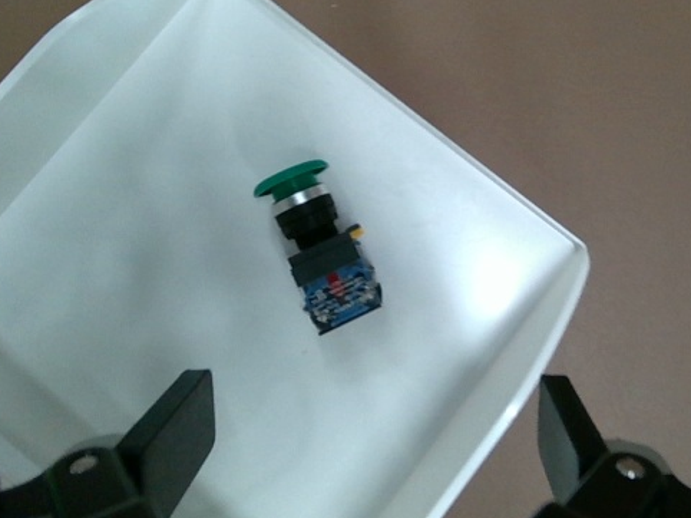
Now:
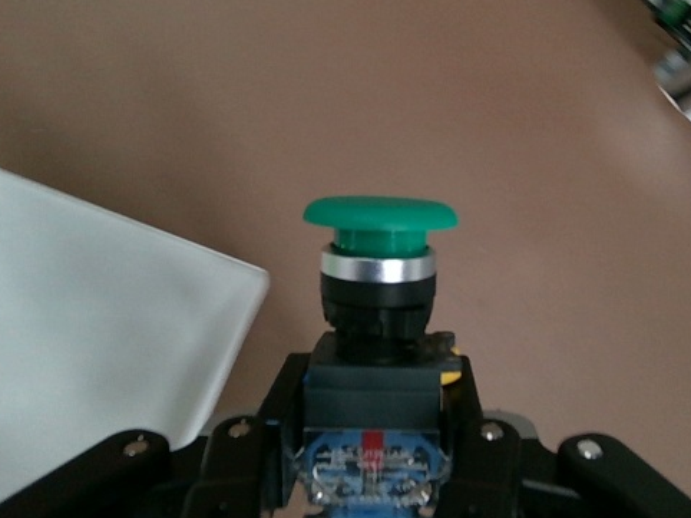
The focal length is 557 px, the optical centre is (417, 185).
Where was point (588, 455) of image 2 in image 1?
on the gripper
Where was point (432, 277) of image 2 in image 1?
moved
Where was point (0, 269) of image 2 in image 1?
[290, 150]
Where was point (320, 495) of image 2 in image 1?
moved
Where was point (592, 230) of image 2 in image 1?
out of view
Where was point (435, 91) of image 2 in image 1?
out of view
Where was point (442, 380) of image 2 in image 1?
on the gripper
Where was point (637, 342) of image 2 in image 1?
out of view
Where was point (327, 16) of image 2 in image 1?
out of view
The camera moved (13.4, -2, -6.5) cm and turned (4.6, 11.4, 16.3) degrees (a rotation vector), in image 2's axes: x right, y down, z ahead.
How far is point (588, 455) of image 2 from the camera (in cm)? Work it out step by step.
Match in image 1: it moves with the camera, so can't triangulate
Depth by eye: about 10.6 cm
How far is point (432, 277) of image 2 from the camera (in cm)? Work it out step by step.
Match in image 1: it moved, so can't triangulate
Depth by eye: about 13.7 cm
